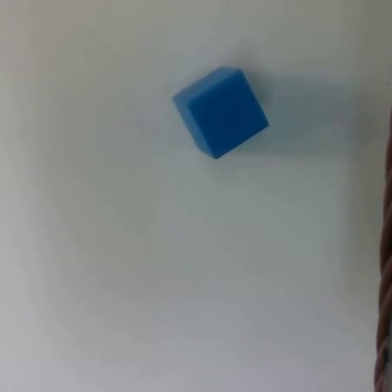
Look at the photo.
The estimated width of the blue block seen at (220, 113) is 1.4in.
